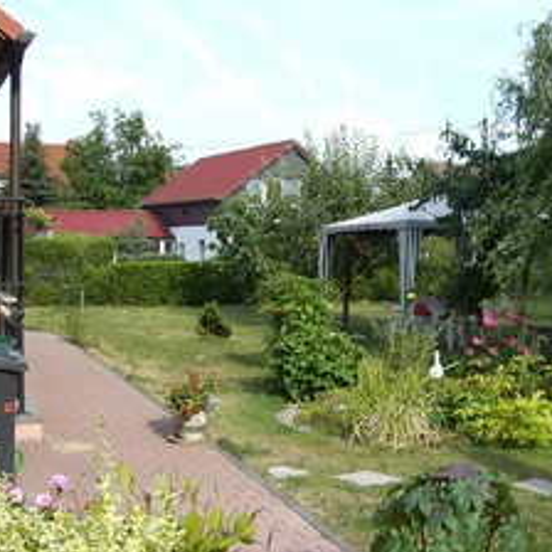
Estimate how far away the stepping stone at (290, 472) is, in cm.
782.4
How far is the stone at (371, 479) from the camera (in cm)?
664.7
